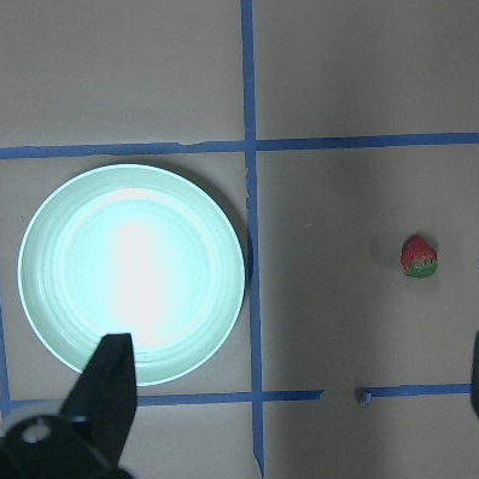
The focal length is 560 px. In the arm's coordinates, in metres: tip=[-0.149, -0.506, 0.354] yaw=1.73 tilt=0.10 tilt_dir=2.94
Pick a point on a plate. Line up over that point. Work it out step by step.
Plate: pixel (129, 251)
Going straight down, the gripper lands at: (270, 214)
Offset right in the image ≈ -0.126 m
Offset up in the image ≈ -0.030 m
Image right, in the arm's axes = (cos(yaw), sin(yaw)) = (cos(1.73), sin(1.73)) = (-0.159, 0.987)
Image up, in the arm's axes = (-sin(yaw), cos(yaw)) = (-0.987, -0.159)
Move = offset right · image right + offset up · image up = -0.126 · (-0.159, 0.987) + (-0.030) · (-0.987, -0.159) = (0.050, -0.120) m
Goal = tip + move = (-0.149, -0.506) + (0.050, -0.120) = (-0.099, -0.626) m
Distance to move = √(0.050² + (-0.120)²) = 0.130 m
Lined up before the move (within 0.02 m)? 0.130 ≥ 0.02, so no
